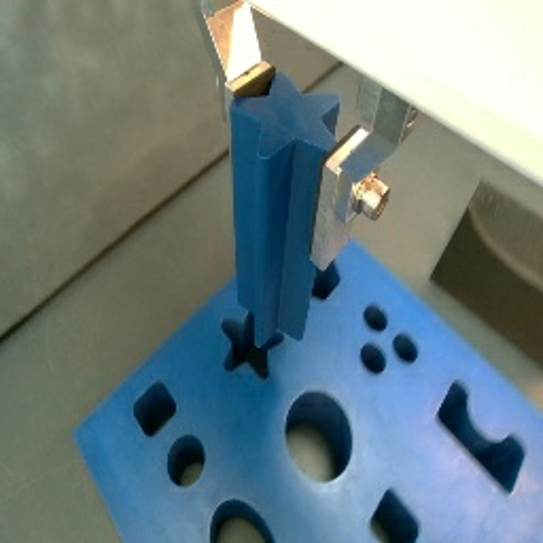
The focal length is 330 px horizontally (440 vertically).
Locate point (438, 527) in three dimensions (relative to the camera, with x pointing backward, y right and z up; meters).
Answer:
(-0.191, 0.101, -0.111)

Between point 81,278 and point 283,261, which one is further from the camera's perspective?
point 81,278

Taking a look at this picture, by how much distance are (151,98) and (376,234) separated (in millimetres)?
265

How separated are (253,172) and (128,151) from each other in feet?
0.833

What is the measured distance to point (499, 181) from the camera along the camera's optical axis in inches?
16.56

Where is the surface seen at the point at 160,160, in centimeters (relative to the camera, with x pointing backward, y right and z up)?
(-35.8, -11.3, 9.2)

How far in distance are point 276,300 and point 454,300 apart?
0.249m

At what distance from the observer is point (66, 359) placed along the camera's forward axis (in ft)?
0.917

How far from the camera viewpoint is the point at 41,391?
266 millimetres

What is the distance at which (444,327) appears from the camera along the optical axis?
0.835 feet

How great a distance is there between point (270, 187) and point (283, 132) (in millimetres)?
16

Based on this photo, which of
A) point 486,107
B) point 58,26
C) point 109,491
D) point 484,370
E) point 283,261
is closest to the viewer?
point 486,107

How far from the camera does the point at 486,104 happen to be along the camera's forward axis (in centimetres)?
6.9

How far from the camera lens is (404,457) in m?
0.209

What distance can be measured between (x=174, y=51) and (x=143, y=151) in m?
0.093

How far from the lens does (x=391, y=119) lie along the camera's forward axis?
101 millimetres

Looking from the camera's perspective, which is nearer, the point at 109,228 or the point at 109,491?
the point at 109,491

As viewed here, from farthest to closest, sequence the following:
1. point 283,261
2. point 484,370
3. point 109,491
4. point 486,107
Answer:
1. point 484,370
2. point 109,491
3. point 283,261
4. point 486,107

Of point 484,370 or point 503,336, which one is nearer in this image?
point 484,370

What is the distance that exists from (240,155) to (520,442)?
230mm

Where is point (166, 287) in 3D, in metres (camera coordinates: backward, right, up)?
(-0.318, -0.094, -0.010)

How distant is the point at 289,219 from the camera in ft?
0.448

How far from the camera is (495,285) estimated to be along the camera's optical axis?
295mm
